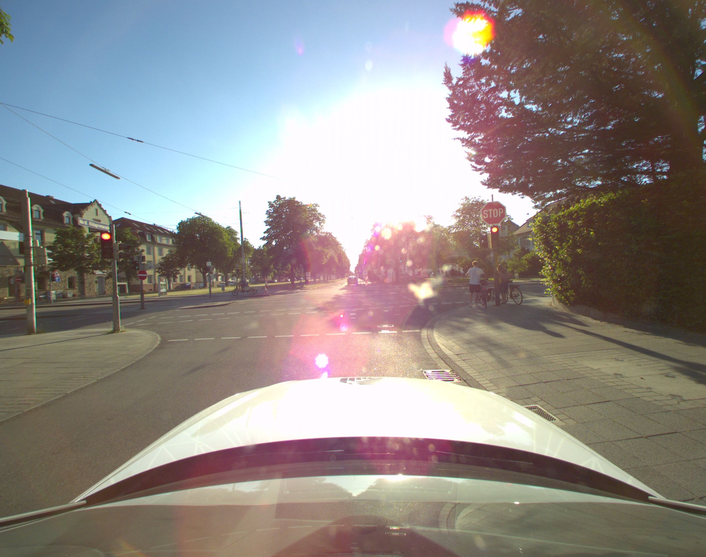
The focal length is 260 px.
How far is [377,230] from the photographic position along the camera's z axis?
1749 inches

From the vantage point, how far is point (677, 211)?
181 inches

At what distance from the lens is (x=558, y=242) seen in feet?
24.5

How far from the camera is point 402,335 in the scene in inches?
265

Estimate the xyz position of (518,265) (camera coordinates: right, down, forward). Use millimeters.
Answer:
(20966, -1551, 34511)

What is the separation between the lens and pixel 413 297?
15552mm

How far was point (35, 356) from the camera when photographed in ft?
17.6

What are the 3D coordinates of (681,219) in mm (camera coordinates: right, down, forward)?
(5621, -986, 4590)

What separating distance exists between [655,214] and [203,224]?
216 feet

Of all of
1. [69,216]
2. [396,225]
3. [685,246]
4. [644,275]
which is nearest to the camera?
[685,246]

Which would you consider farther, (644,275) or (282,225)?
(282,225)

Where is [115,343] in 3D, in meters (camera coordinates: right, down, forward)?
(-6.07, 1.65, 6.61)

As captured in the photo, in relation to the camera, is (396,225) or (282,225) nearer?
(396,225)

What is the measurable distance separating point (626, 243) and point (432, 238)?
28468mm

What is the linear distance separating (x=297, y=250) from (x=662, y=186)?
3565 centimetres

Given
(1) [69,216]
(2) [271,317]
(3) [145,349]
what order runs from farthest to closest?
1. (1) [69,216]
2. (2) [271,317]
3. (3) [145,349]

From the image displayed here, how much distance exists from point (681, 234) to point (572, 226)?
2.24 meters

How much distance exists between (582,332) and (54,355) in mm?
10901

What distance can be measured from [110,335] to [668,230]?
1339 centimetres

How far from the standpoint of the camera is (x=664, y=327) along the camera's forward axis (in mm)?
5203

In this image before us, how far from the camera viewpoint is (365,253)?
46.9 metres

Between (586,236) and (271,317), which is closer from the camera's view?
(586,236)

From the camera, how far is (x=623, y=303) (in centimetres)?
600
